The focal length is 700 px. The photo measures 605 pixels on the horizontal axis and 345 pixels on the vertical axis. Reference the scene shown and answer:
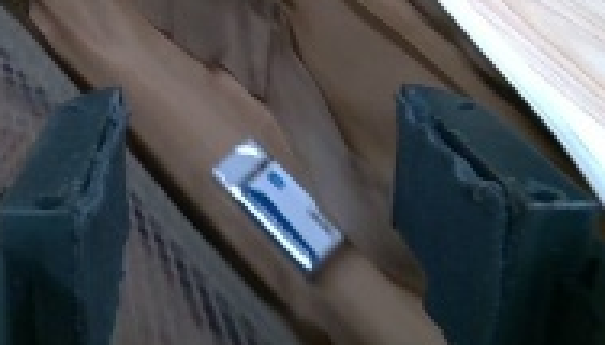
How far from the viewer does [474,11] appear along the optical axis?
277 millimetres

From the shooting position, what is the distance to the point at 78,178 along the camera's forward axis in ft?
0.25

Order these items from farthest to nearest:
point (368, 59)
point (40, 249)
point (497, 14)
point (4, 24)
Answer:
point (497, 14) → point (4, 24) → point (368, 59) → point (40, 249)

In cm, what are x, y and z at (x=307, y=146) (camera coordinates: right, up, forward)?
(0.1, 0.8, 20.6)

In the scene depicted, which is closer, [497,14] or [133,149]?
[133,149]

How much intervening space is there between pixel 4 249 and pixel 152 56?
174 millimetres

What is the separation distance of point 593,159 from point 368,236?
0.361 feet

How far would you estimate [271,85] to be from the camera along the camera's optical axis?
208 mm

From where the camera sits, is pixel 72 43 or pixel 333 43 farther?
pixel 72 43

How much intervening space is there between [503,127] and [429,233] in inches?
0.64

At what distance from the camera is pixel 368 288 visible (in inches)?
8.35

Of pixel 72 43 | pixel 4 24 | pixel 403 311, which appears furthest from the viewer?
pixel 72 43

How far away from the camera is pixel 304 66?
0.18 meters

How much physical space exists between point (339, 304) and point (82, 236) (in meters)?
0.15

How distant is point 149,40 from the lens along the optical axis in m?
0.24

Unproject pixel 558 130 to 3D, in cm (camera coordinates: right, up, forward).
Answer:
(3.5, 0.6, 10.2)

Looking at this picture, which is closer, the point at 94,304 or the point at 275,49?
the point at 94,304

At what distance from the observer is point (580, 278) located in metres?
0.08

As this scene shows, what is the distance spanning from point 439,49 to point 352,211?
75mm

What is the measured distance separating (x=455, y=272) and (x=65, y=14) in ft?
0.64

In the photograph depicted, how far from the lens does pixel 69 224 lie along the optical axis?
69 mm

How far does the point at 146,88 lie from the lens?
0.759 ft

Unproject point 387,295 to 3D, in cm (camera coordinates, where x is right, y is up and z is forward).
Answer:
(2.3, -3.4, 21.2)
